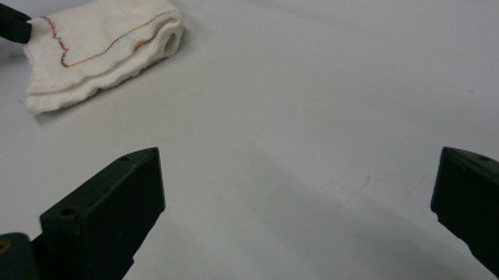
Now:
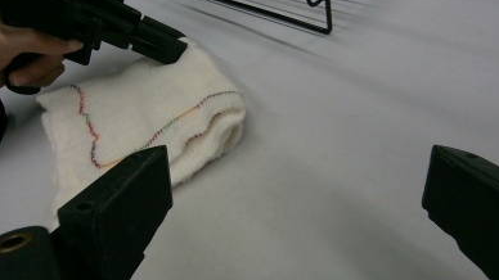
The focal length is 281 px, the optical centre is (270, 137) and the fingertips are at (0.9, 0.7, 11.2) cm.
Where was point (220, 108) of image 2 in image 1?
[163, 21]
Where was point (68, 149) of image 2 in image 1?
[43, 58]
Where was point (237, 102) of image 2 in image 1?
[176, 16]
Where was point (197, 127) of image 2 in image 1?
[145, 36]
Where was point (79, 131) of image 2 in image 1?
[51, 47]
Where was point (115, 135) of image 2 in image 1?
[81, 47]
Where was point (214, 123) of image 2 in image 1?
[158, 32]
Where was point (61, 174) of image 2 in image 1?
[36, 72]
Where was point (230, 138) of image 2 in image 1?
[170, 43]
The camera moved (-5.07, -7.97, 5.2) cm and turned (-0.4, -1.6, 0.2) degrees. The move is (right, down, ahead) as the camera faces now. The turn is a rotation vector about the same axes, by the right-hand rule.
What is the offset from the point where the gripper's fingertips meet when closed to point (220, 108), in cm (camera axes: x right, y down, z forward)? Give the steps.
Match in image 1: (163, 21)
Lens distortion: small
Corrected for the turn = (163, 21) rotated by (0.4, 1.6, -0.2) degrees = (171, 20)
Parallax in y = 20 − 108 = -88 px
Pixels from centre = 20 − 137 = -117 px
Depth = (focal length × move down − pixels from centre × move ahead) ÷ parallax = (281 × (-7.97) − (-117) × 5.2) ÷ (-88) = (-2239.57 − (-608.4)) ÷ (-88) = -1631.17 ÷ (-88) = 18.5 cm
Right of the camera = (x − centre x) × depth ÷ focal length = (220 − 270) × 18.5 ÷ 281 = -3.3 cm
Down from the camera = (y − centre y) × depth ÷ focal length = (108 − 137) × 18.5 ÷ 281 = -1.9 cm
From the fingertips = (right, down, depth) − fingertips = (-3.3, -1.9, 18.5) − (0.9, 0.7, 11.2) = (-4.2, -2.6, 7.3) cm
Is that point where the fingertips would close? no
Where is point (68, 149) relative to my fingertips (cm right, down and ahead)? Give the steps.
Match in image 1: (43, 58)
Lens distortion: small
Corrected for the turn = (43, 58) rotated by (0.4, 1.6, -0.2) degrees = (55, 58)
Parallax in y = 58 − 149 = -91 px
Pixels from centre = 58 − 137 = -79 px
Depth = (focal length × move down − pixels from centre × move ahead) ÷ parallax = (281 × (-7.97) − (-79) × 5.2) ÷ (-91) = (-2239.57 − (-410.8)) ÷ (-91) = -1828.77 ÷ (-91) = 20.1 cm
Right of the camera ≈ -14.6 cm
Down from the camera ≈ 0.9 cm
From the fingertips = (right, down, depth) − fingertips = (-14.6, 0.9, 20.1) − (0.9, 0.7, 11.2) = (-15.5, 0.2, 8.9) cm
Is that point where the fingertips would close? no
